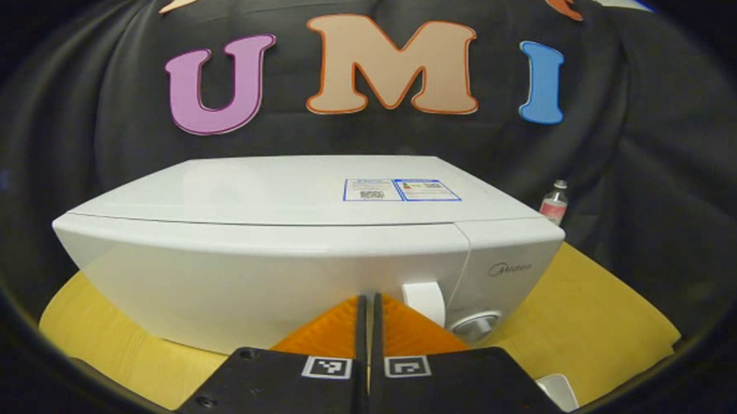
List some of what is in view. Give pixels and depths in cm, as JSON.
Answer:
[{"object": "dial", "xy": [477, 325], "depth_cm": 16.1}, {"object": "white microwave", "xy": [270, 262], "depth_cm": 12.0}]

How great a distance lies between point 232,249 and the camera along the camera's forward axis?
4.55 inches

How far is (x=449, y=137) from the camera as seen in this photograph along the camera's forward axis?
523 millimetres

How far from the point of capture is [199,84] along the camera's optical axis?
1.441 feet

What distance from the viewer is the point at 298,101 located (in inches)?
19.09

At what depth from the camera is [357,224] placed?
0.469ft

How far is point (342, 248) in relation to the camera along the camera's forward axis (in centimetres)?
12.2

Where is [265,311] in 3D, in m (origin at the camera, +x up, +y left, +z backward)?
(-0.073, 0.063, -0.140)

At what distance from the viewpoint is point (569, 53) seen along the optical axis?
397mm

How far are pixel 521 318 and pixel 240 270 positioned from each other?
387 millimetres

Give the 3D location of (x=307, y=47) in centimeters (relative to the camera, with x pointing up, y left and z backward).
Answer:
(36.2, 12.3, -42.9)

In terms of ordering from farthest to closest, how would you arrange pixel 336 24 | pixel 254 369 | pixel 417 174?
pixel 336 24, pixel 417 174, pixel 254 369

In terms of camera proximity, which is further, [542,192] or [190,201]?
[542,192]

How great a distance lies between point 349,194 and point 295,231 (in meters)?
0.067

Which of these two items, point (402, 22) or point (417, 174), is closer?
point (417, 174)

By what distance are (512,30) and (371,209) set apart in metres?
0.612

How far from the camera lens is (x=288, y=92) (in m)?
0.473

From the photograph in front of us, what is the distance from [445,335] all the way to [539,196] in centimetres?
57.1
